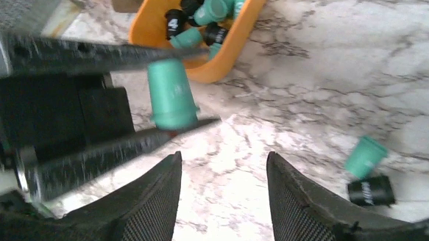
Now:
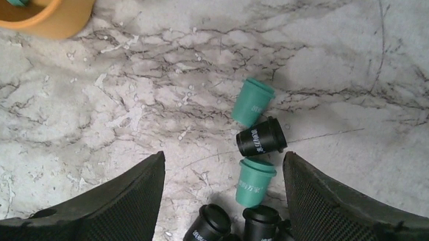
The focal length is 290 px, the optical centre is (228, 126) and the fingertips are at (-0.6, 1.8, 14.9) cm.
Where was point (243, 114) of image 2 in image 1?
[356, 167]
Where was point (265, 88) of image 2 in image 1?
[379, 146]
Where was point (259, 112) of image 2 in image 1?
[371, 168]
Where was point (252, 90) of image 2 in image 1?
[367, 147]
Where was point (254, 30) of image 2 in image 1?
[373, 94]
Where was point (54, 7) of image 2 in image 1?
[214, 62]
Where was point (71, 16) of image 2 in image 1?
[220, 68]
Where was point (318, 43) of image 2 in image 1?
out of view
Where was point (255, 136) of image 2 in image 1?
[367, 188]
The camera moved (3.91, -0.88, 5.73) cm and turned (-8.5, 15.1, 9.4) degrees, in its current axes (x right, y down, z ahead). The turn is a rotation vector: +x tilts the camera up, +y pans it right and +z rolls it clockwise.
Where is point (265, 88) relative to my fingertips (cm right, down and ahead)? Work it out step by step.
Match in image 1: (379, 146)
Lens distortion: small, but there's too little parallax to triangulate reliably
Depth ≈ 27.1 cm
Right of the camera = (x − centre x) × depth / focal length = (265 − 228) × 27.1 / 290 = 3.5 cm
Down from the camera = (y − centre y) × depth / focal length = (88 − 126) × 27.1 / 290 = -3.6 cm
From the fingertips = (right, down, depth) − fingertips = (3.5, -3.6, 27.1) − (-0.6, 1.8, 14.9) = (4.1, -5.4, 12.2) cm
Between the fingers? no
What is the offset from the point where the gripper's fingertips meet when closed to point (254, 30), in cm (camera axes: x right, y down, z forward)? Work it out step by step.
Match in image 1: (373, 94)
Lens distortion: small
With the camera's turn undone = (373, 94) rotated by (8.5, -15.1, -9.4) degrees = (280, 38)
Disparity in x = 280 − 254 = 26 px
Pixels from centre = 280 − 228 = 52 px
Depth = (focal length × move right − pixels from centre × move ahead) / disparity = (290 × 3.91 − 52 × 5.73) / 26 = (1133.9 − 297.96) / 26 = 835.94 / 26 = 32.2 cm
Right of the camera ≈ 3.0 cm
Down from the camera ≈ -10.8 cm
From the fingertips = (right, down, depth) − fingertips = (3.0, -10.8, 32.2) − (-0.6, 1.8, 14.9) = (3.6, -12.6, 17.3) cm
Between the fingers? no
